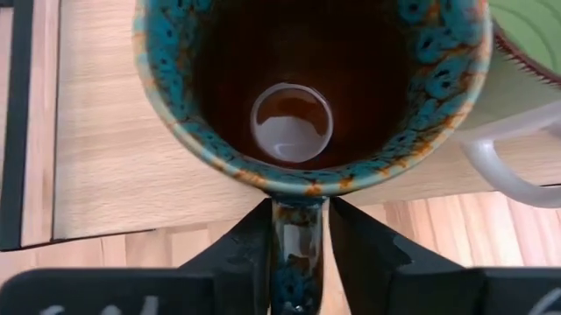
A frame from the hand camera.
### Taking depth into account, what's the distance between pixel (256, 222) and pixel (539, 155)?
It comes to 21.3 cm.

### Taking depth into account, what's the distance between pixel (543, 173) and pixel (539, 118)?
It comes to 11.6 cm.

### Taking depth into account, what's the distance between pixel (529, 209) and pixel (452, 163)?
It comes to 23.0 cm.

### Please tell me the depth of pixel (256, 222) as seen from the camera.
It's roughly 8.2 cm from the lens.

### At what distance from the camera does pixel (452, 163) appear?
About 18.8 cm.

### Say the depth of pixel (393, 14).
Depth: 10.1 cm.

